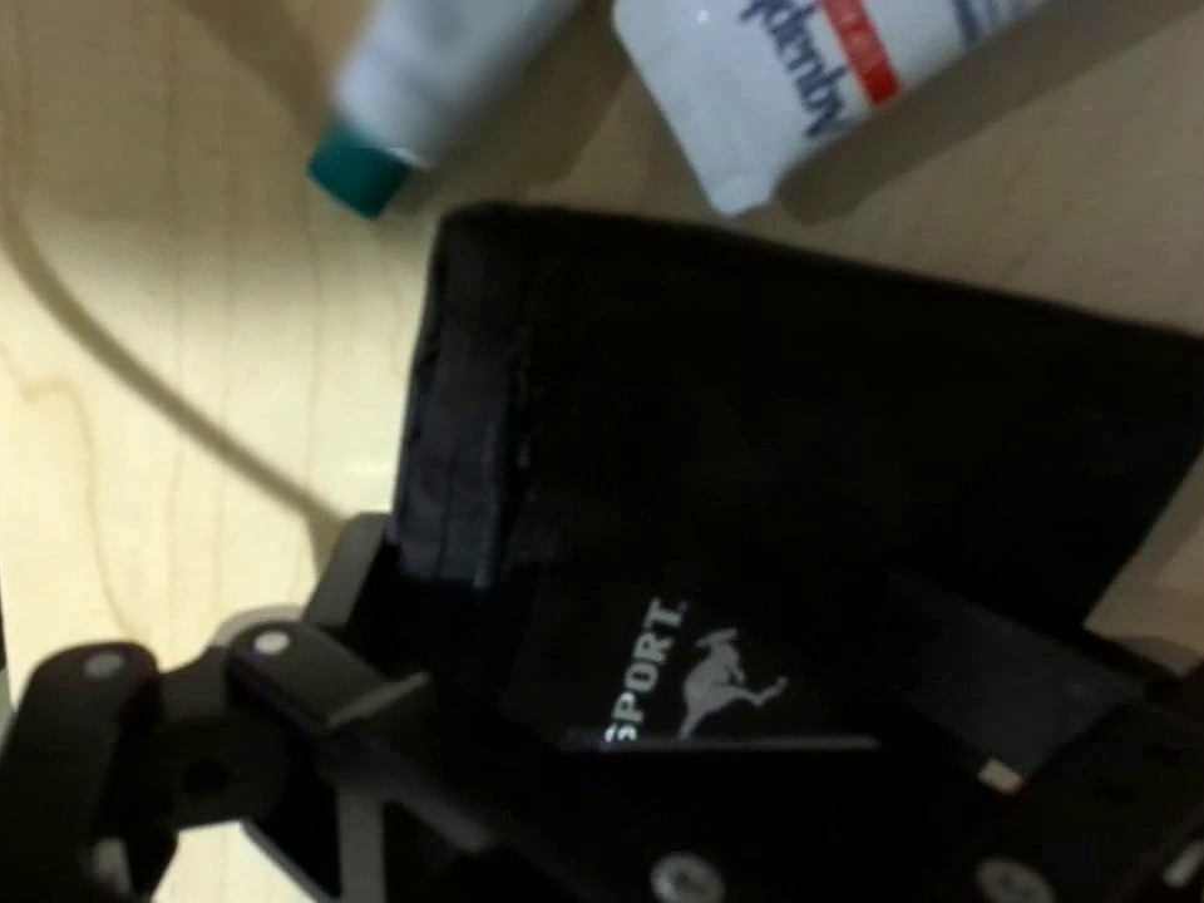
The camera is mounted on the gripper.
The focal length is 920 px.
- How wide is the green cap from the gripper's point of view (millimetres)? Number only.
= 11
